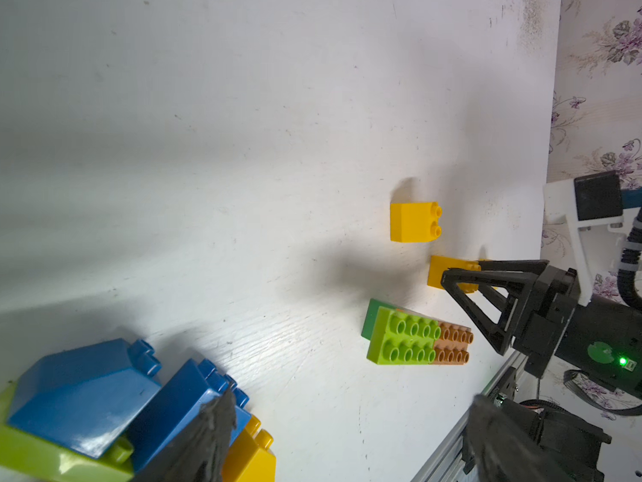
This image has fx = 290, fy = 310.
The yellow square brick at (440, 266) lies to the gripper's right.
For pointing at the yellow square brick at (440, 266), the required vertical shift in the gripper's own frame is down.
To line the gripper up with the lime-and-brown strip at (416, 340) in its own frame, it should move 4.6cm right and 5.5cm down.
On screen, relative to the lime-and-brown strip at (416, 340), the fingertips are lower.
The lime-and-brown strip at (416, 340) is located 11.4cm from the end effector's fingertips.
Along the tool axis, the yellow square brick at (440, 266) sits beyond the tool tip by 19.9cm.
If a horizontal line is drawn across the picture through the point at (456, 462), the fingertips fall above it.
